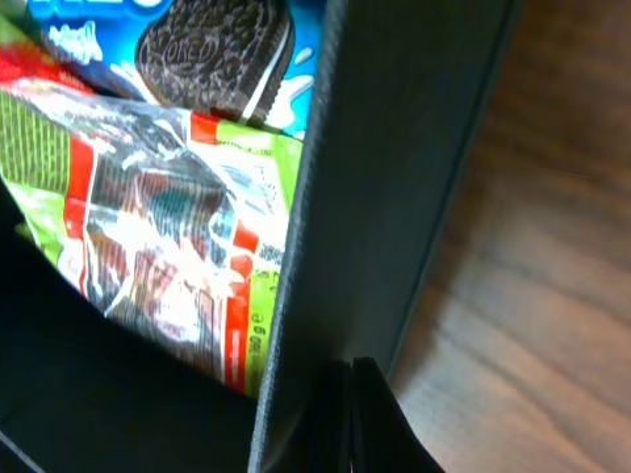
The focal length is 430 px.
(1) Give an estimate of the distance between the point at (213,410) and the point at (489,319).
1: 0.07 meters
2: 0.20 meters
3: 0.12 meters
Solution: 3
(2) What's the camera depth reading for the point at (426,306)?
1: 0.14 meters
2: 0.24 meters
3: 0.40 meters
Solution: 1
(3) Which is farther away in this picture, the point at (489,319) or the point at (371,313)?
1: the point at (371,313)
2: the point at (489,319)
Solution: 2
